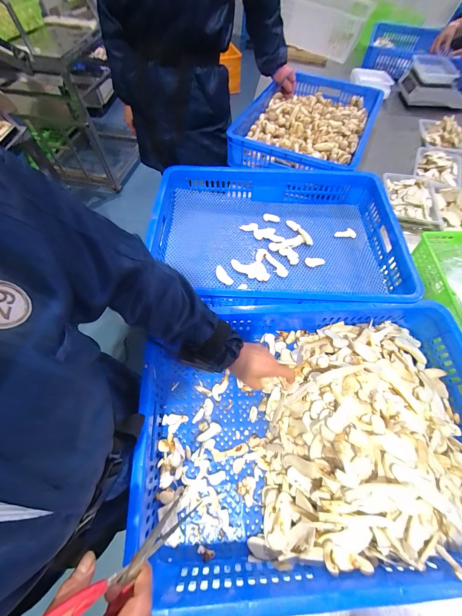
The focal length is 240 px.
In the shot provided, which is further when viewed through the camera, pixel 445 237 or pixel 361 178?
pixel 361 178

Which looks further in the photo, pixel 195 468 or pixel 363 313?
pixel 363 313

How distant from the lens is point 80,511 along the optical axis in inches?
8.50

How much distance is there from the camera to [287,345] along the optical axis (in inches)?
20.82

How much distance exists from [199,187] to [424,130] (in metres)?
0.874

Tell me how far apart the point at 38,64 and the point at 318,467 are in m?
1.872

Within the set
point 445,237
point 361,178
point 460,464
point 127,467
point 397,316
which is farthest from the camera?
point 361,178

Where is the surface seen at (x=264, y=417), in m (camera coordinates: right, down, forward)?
(0.065, 0.212, 0.466)

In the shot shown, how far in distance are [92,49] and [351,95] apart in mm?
1479

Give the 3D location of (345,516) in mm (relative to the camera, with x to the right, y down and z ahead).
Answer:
(156, 286, 330)

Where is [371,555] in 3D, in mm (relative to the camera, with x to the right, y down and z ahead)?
(197, 348, 339)

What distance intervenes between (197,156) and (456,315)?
3.138 ft

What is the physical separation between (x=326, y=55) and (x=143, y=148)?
3.110 ft

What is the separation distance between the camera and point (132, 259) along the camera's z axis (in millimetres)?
292

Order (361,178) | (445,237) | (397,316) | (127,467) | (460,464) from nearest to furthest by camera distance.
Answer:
(127,467), (460,464), (397,316), (445,237), (361,178)

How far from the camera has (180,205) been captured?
702mm

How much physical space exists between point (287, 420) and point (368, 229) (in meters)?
0.561

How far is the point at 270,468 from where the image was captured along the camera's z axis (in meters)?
0.420

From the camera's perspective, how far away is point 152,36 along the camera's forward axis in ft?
2.168

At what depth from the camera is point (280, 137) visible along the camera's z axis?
2.597 ft

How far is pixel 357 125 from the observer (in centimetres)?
85.0

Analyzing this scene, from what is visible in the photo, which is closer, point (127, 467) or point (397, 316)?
point (127, 467)

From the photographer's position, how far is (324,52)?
108.8 centimetres
